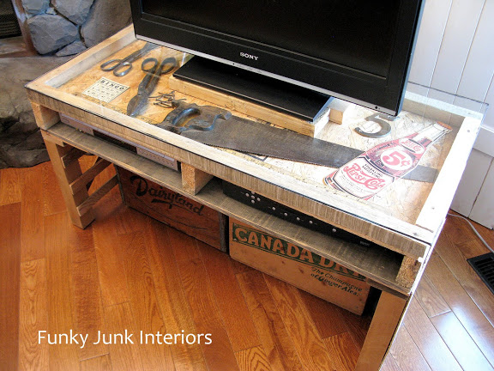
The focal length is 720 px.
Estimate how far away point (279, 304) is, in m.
2.05
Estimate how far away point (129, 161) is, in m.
1.90
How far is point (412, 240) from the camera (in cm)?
153.0
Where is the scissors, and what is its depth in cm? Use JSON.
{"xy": [149, 82], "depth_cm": 196.0}
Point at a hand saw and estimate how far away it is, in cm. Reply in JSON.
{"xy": [263, 139], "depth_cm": 177.6}
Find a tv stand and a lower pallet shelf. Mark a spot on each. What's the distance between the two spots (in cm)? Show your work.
Tv stand: at (256, 88), depth ≈ 186.8 cm
Lower pallet shelf: at (214, 197), depth ≈ 181.6 cm
Gap in the image plane ≈ 30.2 cm
Depth gap = 186.8 − 181.6 = 5.2 cm
Straight-line distance = √(gap in the image plane² + depth gap²) = √(30.2² + 5.2²) = 30.6 cm
